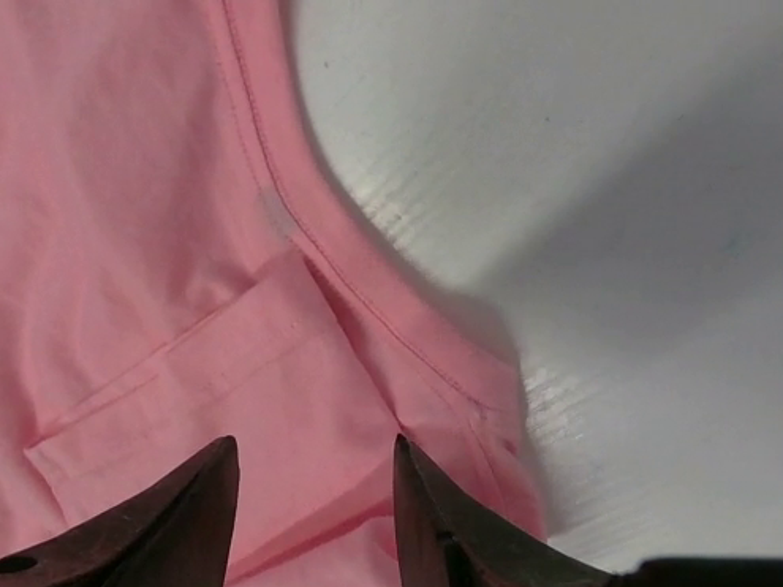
> Would the gripper have to move left or right to meet the pink fabric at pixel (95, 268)?
1: right
2: left
2
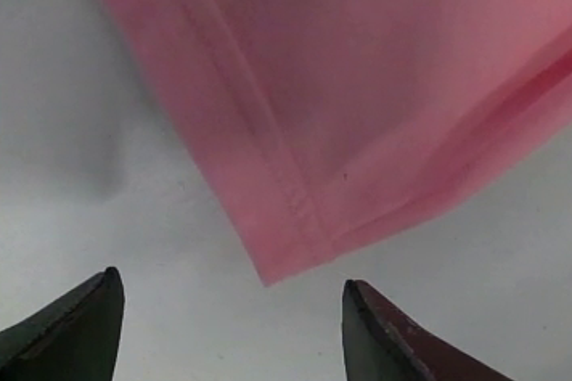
> Would the gripper have to move left or right to meet the pink fabric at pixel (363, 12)?
1: left
2: right
2
